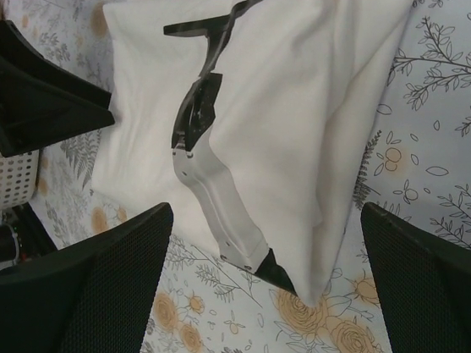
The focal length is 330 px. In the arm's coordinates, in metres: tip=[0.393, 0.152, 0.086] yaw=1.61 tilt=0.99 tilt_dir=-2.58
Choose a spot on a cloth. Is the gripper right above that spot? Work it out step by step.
Cloth: pixel (303, 65)
Spot straight below the gripper: (319, 196)
Gap right in the picture ≈ -0.001 m
Gap up in the picture ≈ 0.071 m
Picture right, in the arm's axes = (cos(yaw), sin(yaw)) = (cos(1.61), sin(1.61)) = (-0.039, 0.999)
Picture up, in the arm's axes = (-sin(yaw), cos(yaw)) = (-0.999, -0.039)
Move = gap right · picture right + gap up · picture up = -0.001 · (-0.039, 0.999) + 0.071 · (-0.999, -0.039) = (-0.071, -0.004) m
New position = tip + move = (0.393, 0.152) + (-0.071, -0.004) = (0.322, 0.148) m
Length of the move = √((-0.071)² + (-0.004)²) = 0.071 m
Lined up (within 0.02 m)? 0.071 ≥ 0.02, so no
